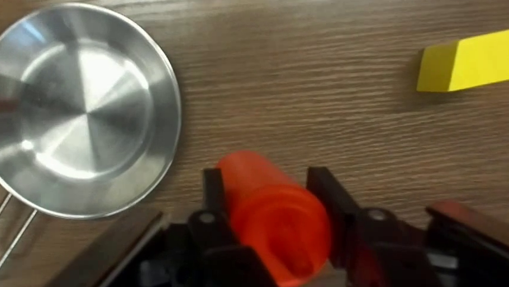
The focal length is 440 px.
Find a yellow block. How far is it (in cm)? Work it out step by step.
Location: (479, 60)
Endpoints: (471, 37), (481, 85)
Apparent size = √((481 - 471)² + (85 - 37)²) = 49 px
True size ≈ 2.9 cm
Distance = focal length × true size / apparent size = 440 × 2.9 / 49 = 26.0 cm
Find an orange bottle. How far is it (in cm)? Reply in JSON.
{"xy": [278, 215], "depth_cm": 12.7}
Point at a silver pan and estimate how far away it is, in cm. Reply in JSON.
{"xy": [78, 115], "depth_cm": 30.7}
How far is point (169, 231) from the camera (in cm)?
11.9
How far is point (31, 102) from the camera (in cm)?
30.5
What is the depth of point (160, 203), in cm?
31.8
